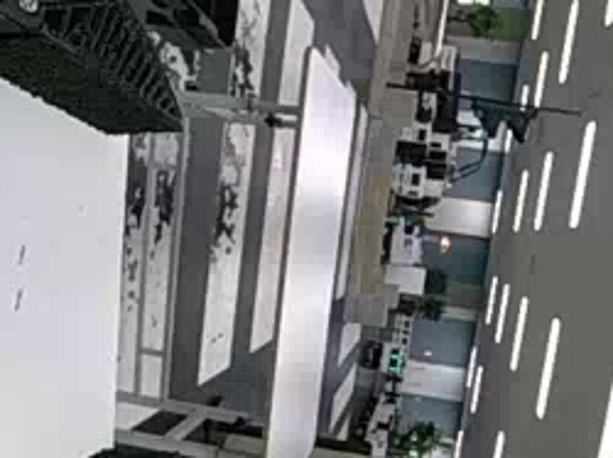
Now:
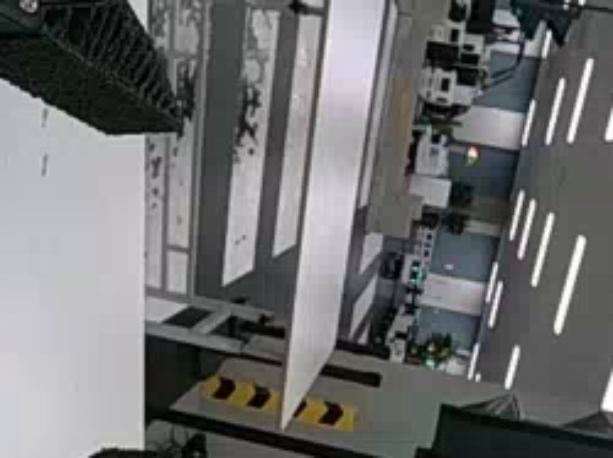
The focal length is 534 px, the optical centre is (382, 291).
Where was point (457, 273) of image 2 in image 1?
[436, 358]
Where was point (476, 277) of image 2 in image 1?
[456, 363]
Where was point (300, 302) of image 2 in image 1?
[278, 400]
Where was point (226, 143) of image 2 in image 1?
[203, 244]
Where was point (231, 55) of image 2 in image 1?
[209, 163]
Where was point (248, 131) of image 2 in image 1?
[225, 231]
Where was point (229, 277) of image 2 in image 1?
[204, 376]
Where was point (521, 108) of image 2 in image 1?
[489, 198]
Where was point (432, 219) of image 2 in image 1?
[409, 306]
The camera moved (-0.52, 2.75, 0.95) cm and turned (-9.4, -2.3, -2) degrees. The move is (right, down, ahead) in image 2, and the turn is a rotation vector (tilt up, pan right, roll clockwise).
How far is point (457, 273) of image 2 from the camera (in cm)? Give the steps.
Same point in image 1: (436, 358)
Lens distortion: small
Without the rotation = (436, 358) rotated by (9.4, 2.3, 2) degrees = (456, 272)
Shift in x = 456 - 457 = -1 px, too small to triangulate
Estimated depth ~ 1400.4 cm
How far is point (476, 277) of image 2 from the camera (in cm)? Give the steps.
Same point in image 1: (456, 363)
Lens distortion: small
Without the rotation = (456, 363) rotated by (9.4, 2.3, 2) degrees = (476, 278)
Shift in y = 278 - 277 = 1 px, too small to triangulate
Estimated depth ~ 1395.9 cm
